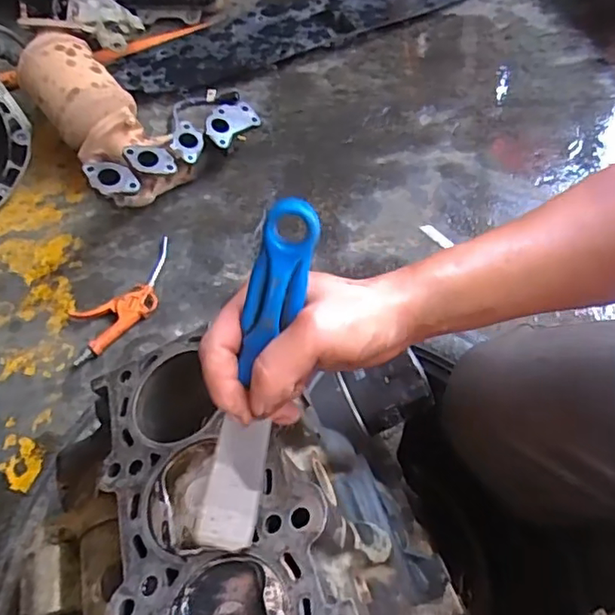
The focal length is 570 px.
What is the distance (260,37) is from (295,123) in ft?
0.829

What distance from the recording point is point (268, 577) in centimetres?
33.6

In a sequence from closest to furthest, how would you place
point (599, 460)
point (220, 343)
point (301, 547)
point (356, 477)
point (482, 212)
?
1. point (220, 343)
2. point (301, 547)
3. point (599, 460)
4. point (356, 477)
5. point (482, 212)

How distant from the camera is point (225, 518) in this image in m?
0.345

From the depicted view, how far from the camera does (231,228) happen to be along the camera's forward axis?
0.972 m

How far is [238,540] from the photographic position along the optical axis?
0.347m

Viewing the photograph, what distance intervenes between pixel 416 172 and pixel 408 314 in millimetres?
726

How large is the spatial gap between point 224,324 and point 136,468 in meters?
0.162

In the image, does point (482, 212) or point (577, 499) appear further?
point (482, 212)

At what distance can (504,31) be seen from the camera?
120.5 cm

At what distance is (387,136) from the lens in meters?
1.058

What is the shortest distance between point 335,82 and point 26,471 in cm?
88.9

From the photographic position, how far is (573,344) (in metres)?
0.463

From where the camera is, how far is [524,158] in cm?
98.7

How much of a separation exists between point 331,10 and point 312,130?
0.358 m

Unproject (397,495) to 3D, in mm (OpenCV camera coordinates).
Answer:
(86, 174, 537)

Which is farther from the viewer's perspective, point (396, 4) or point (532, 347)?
point (396, 4)

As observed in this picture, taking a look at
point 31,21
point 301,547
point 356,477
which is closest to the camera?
point 301,547

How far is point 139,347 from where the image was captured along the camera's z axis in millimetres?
869

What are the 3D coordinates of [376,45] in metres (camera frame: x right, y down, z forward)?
(0.151, -0.566, 1.199)

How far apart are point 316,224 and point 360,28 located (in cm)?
109.4

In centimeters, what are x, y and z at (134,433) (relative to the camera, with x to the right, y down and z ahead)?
(-12.3, 9.0, 42.9)

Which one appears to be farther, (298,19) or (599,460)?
(298,19)
